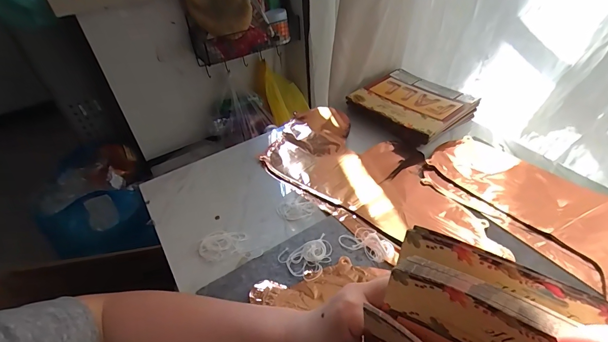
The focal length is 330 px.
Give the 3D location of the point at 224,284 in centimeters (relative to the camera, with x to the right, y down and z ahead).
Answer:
(-10.0, 14.3, 41.0)

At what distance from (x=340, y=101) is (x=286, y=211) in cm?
34.6

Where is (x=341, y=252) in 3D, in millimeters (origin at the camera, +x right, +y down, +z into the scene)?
(50, 108, 434)

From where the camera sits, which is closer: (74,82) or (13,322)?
(13,322)

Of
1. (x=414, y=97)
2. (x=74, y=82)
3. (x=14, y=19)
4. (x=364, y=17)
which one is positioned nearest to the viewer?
(x=364, y=17)

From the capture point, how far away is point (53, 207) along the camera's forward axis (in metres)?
0.926

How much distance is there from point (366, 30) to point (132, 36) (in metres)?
0.690

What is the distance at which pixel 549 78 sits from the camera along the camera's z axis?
0.536 meters

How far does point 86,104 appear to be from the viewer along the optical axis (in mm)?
1118

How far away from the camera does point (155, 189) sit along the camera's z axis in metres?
0.564

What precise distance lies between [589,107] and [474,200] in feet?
0.721

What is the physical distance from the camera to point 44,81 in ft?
3.500

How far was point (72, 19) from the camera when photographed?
0.838 metres

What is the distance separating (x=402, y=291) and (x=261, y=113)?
1.000m

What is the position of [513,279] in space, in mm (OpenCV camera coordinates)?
(149, 77, 231)

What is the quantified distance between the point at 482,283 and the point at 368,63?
539 millimetres

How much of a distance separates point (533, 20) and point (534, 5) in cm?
2.1

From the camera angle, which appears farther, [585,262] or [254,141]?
[254,141]

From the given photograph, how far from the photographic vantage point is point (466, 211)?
0.469 m

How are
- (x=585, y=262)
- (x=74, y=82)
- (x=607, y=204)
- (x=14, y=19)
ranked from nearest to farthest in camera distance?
(x=585, y=262)
(x=607, y=204)
(x=14, y=19)
(x=74, y=82)

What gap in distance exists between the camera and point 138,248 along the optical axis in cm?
87.5

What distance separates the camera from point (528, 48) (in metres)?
0.523

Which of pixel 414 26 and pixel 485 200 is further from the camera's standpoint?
pixel 414 26
